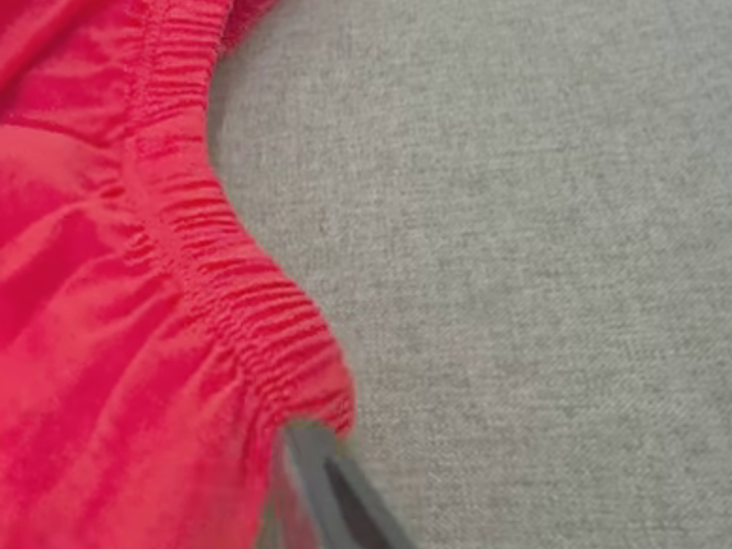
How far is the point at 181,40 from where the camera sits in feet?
0.721

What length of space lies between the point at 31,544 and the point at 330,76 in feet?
0.485

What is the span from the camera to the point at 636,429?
16.9 cm

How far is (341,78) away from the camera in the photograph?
0.799ft

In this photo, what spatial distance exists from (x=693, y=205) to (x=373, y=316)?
0.065 m

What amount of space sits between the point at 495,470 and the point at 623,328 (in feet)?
0.124

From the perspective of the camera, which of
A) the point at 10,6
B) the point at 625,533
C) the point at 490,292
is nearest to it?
the point at 625,533

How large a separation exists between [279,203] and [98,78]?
2.03 inches

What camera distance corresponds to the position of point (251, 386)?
0.165 m

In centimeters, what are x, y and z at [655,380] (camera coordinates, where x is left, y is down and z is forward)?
(-4.9, 1.9, 17.5)

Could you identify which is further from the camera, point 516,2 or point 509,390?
point 516,2

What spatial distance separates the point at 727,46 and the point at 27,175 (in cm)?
15.7

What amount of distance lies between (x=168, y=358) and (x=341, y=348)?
3.6cm

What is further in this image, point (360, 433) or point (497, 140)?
point (497, 140)

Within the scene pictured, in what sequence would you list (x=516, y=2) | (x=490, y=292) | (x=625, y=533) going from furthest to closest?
(x=516, y=2) > (x=490, y=292) > (x=625, y=533)

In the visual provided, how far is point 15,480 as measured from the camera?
0.144 m

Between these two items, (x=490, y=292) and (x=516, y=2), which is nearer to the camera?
(x=490, y=292)

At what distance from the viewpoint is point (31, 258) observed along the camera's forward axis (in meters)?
0.170

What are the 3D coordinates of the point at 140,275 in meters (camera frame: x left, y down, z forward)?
(0.043, 0.000, 0.177)

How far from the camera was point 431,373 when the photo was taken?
179 mm

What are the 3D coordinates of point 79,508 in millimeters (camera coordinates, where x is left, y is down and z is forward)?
(46, 38, 143)

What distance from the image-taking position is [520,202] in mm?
207

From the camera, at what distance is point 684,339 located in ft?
0.593
